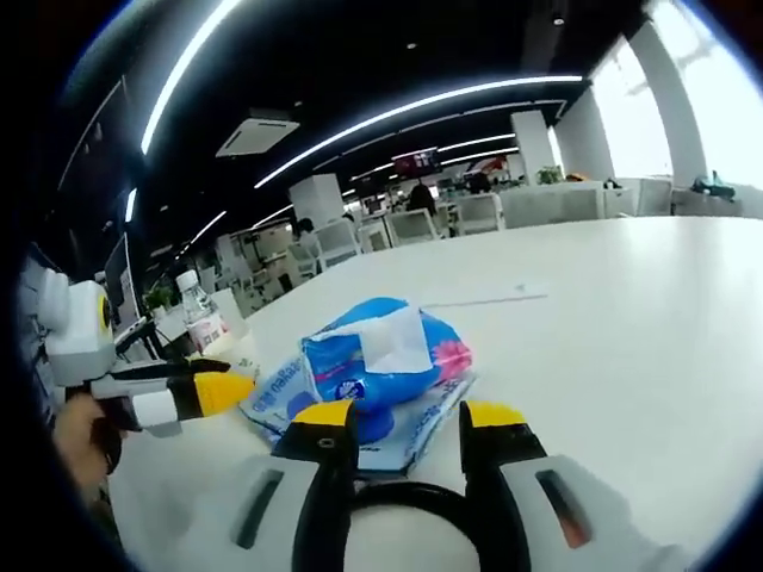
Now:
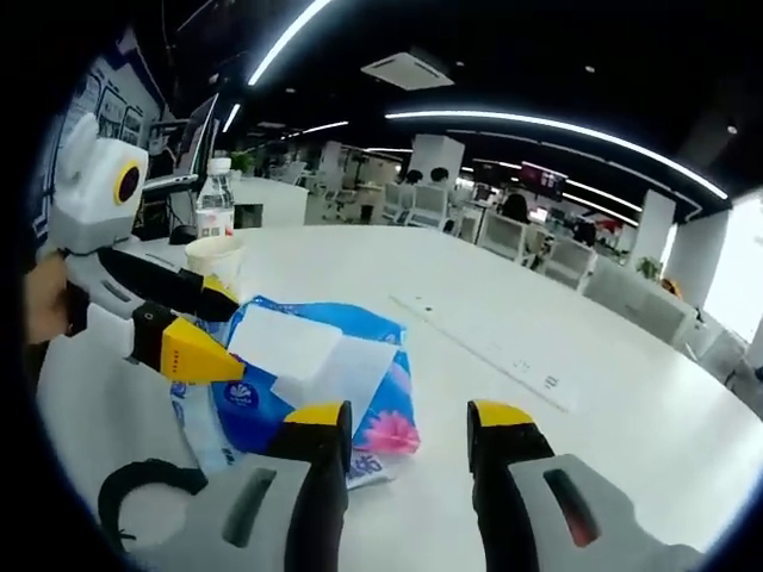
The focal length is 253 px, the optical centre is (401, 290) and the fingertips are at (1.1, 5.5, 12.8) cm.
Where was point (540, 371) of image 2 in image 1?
[508, 287]
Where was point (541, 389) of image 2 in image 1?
[515, 294]
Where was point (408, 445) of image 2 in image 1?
[464, 357]
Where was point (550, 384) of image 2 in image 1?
[520, 289]
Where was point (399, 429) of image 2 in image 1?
[452, 350]
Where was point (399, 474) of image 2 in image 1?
[474, 378]
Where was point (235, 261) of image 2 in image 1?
[251, 342]
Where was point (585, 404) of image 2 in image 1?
[556, 286]
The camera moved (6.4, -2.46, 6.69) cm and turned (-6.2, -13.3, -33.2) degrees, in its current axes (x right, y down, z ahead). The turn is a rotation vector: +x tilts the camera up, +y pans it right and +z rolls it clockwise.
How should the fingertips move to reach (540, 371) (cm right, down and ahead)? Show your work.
In image 1: (508, 287)
Lens distortion: too large to triangulate
Depth ≈ 28.1 cm
Right of the camera ≈ 18.2 cm
Down from the camera ≈ 10.5 cm
From the fingertips = (right, down, depth) - fingertips = (18.2, 10.5, 28.1) - (1.1, 5.5, 12.8) = (17.1, 5.0, 15.3) cm
Between the fingers? no
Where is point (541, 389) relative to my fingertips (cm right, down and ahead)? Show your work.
In image 1: (515, 294)
Lens distortion: too large to triangulate
Depth ≈ 24.9 cm
Right of the camera ≈ 16.6 cm
Down from the camera ≈ 11.6 cm
From the fingertips = (right, down, depth) - fingertips = (16.6, 11.6, 24.9) - (1.1, 5.5, 12.8) = (15.5, 6.1, 12.1) cm
Between the fingers? no
